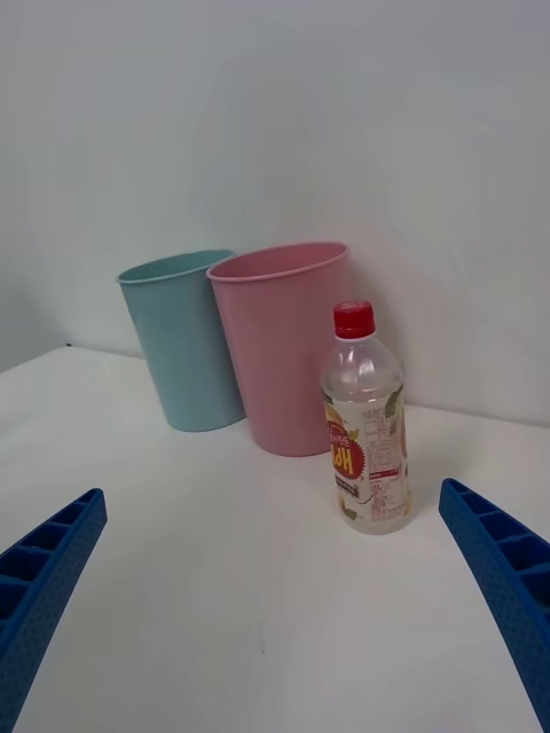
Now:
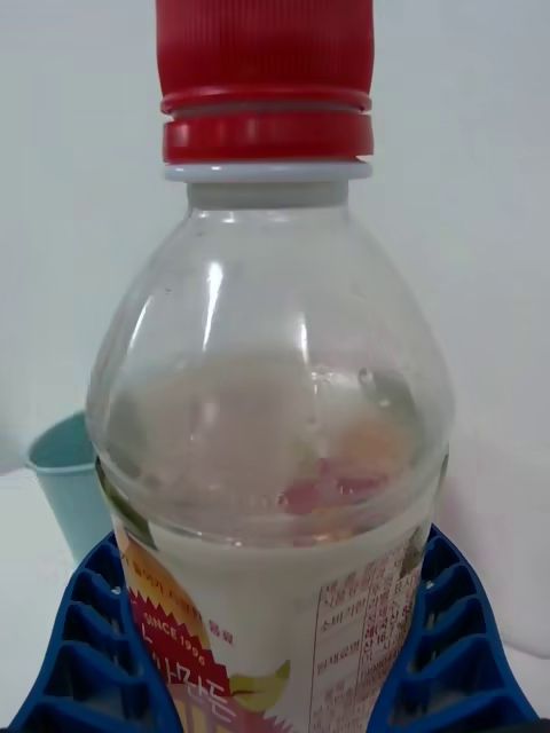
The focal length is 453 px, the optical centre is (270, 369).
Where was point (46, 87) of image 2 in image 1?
[118, 20]
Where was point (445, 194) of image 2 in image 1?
[388, 106]
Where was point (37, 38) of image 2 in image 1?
out of view
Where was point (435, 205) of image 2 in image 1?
[383, 113]
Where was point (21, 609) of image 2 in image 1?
[94, 414]
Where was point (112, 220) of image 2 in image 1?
[166, 126]
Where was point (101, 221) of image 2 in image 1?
[156, 127]
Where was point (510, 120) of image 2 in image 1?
[423, 61]
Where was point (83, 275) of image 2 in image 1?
[138, 171]
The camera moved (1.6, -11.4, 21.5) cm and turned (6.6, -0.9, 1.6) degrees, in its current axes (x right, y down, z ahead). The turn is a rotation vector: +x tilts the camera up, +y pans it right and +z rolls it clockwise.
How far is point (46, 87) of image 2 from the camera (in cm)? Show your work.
Match in image 1: (118, 20)
Lens distortion: too large to triangulate
Depth ≈ 45.0 cm
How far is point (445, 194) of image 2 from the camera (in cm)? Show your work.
Match in image 1: (388, 106)
Lens distortion: small
Without the rotation = (388, 106) rotated by (-6.6, 0.9, -1.6) degrees = (382, 168)
Shift in x = 382 − 445 = -63 px
Pixels from centre = 382 − 270 = 112 px
Depth = (focal length × move right − pixels from centre × move ahead) / shift = (453 × 1.6 − 112 × 21.5) / (-63) = (724.8 − 2408) / (-63) = -1683.2 / (-63) = 26.7 cm
